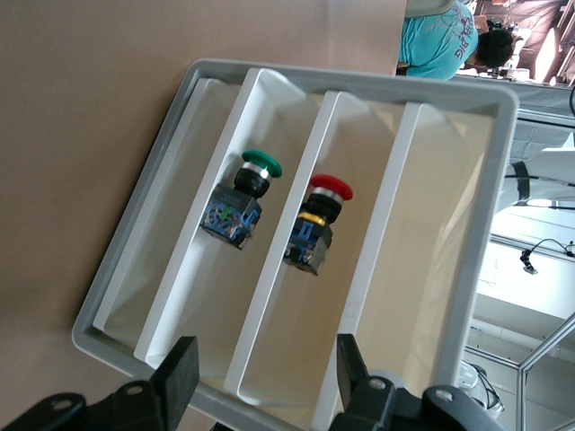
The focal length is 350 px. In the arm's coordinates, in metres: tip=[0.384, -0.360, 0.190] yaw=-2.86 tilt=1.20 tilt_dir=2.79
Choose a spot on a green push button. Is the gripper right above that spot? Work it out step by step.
Green push button: at (247, 193)
Going straight down, the gripper lands at: (13, 237)
Error right in the picture ≈ 0.120 m
Error up in the picture ≈ -0.009 m, ignoring height (the point only appears above the landing spot because of the viewpoint)
Picture right, in the arm's axes = (cos(yaw), sin(yaw)) = (cos(-2.86), sin(-2.86)) = (-0.961, -0.278)
Picture up, in the arm's axes = (-sin(yaw), cos(yaw)) = (0.278, -0.961)
Move = error right * picture right + error up * picture up = 0.120 * (-0.961, -0.278) + (-0.009) * (0.278, -0.961) = (-0.118, -0.025) m
Goal = tip + move = (0.384, -0.360) + (-0.118, -0.025) = (0.266, -0.385) m
Distance to move = sqrt((-0.118)^2 + (-0.025)^2) = 0.121 m
Lined up (within 0.02 m)? 0.121 >= 0.02, so no
